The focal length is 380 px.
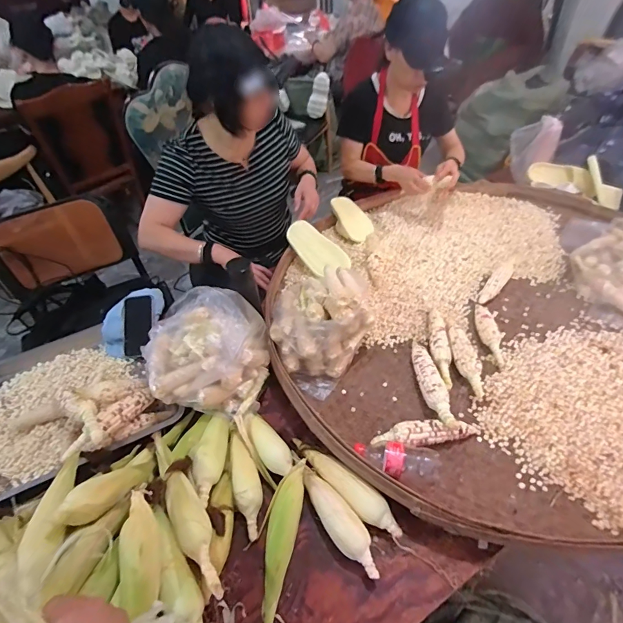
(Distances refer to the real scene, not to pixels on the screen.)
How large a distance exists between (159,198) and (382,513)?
951 millimetres

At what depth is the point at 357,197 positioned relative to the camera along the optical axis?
1.51 metres

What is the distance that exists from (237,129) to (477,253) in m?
0.81

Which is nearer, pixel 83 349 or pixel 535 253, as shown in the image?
pixel 83 349

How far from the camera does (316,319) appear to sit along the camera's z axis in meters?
0.84

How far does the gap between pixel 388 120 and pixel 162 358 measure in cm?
108.2

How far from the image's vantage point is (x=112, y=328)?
40.35 inches

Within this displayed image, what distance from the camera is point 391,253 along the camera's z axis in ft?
3.91

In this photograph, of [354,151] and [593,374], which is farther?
[354,151]

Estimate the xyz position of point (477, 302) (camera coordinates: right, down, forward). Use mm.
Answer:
(458, -24, 1060)

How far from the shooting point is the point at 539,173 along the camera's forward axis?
1.46 meters

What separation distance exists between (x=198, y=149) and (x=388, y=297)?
0.69 meters

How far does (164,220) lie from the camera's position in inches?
43.80

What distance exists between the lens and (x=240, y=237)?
1.30 metres

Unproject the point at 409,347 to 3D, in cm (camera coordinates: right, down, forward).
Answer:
(24.4, 9.1, 96.0)

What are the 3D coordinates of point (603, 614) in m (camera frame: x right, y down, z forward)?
(0.853, 0.885, 1.125)

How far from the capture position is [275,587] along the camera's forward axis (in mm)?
634

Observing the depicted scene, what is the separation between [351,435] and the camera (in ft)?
2.71

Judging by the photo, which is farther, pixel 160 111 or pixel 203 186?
pixel 160 111

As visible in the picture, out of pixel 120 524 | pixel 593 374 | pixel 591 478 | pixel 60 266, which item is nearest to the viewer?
pixel 120 524

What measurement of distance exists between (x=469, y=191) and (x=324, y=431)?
46.00 inches

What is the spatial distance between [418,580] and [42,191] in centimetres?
241.5

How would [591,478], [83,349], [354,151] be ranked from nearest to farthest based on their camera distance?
1. [591,478]
2. [83,349]
3. [354,151]
